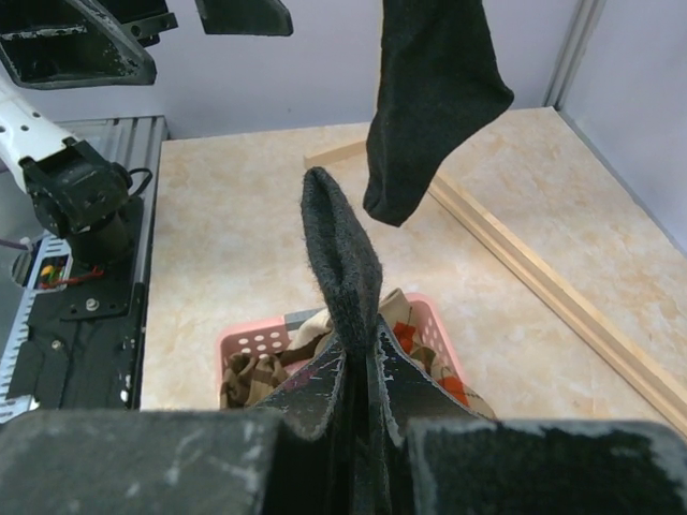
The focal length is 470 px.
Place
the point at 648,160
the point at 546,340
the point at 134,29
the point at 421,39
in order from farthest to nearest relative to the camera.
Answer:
the point at 648,160, the point at 546,340, the point at 134,29, the point at 421,39

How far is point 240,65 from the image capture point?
2.490 feet

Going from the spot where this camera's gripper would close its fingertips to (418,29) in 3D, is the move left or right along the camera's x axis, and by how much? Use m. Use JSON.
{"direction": "right", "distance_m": 0.034}

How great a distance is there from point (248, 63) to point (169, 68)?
12.1 centimetres

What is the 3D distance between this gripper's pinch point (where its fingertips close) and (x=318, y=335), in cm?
30.2

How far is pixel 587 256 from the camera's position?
60.8cm

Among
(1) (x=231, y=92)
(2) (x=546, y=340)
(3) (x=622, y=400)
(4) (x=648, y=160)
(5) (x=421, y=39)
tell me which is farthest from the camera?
(1) (x=231, y=92)

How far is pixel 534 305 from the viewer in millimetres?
554

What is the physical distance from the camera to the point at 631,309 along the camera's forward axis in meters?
0.551

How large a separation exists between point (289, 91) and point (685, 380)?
71.0 cm

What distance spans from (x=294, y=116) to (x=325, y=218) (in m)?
0.752

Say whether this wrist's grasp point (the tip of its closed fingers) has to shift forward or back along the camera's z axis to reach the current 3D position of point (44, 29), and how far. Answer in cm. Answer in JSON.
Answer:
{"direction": "forward", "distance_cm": 7.1}

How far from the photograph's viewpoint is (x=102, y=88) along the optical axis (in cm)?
75.5

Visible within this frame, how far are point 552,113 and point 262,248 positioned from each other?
60.8cm

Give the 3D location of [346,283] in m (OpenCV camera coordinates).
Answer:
(0.001, 0.007, 0.116)

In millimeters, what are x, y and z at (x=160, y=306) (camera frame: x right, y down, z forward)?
(-211, 57, 554)

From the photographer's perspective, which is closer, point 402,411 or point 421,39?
point 402,411

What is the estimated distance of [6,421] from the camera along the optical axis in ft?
1.498

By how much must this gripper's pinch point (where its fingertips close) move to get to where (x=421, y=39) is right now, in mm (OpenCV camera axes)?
(36, -143, 107)

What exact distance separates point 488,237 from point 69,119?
691 millimetres

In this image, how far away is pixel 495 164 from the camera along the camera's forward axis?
738 millimetres

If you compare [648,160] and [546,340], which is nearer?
[546,340]

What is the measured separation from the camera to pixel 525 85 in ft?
2.842

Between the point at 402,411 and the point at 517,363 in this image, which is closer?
the point at 402,411

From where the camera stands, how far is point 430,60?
265 mm

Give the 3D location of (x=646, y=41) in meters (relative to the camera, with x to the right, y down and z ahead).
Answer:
(0.461, -0.329, 0.669)

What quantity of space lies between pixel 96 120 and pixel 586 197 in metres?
0.797
